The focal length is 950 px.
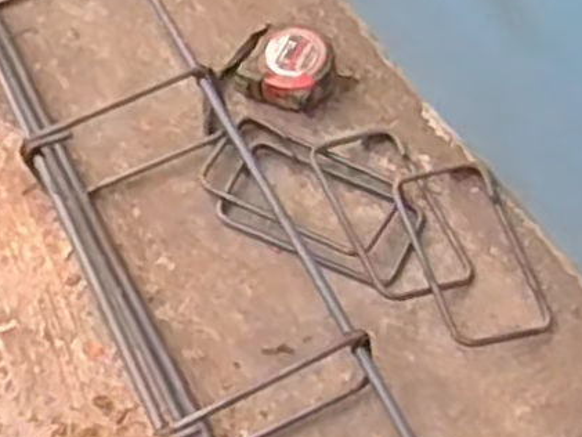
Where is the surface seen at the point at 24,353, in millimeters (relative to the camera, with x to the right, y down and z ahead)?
(-189, 96, 681)

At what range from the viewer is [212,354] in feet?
2.22

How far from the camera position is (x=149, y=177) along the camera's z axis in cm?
75.3

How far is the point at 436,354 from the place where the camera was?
667 mm

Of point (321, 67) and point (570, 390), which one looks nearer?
point (570, 390)

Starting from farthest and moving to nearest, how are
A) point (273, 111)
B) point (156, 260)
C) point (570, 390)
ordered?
point (273, 111), point (156, 260), point (570, 390)

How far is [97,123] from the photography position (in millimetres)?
778

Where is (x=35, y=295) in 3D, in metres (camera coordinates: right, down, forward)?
(-0.187, 0.057, 0.706)

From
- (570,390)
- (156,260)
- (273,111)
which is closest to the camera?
(570,390)

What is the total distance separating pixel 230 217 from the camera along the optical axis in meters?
0.73

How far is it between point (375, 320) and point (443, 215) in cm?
10.4

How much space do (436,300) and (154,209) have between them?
22.9cm

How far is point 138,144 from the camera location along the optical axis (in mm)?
767

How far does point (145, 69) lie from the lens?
0.81m

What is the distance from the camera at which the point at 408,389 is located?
65.7 centimetres

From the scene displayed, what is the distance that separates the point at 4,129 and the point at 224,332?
0.851ft

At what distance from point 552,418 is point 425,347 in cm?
10.0

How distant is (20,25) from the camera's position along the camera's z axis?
0.84m

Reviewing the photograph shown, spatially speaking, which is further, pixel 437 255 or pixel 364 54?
pixel 364 54

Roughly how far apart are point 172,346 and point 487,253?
0.793ft

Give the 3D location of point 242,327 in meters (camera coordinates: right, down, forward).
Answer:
(-0.035, 0.078, 0.684)

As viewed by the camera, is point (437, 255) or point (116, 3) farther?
point (116, 3)

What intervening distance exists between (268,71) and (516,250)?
240 mm
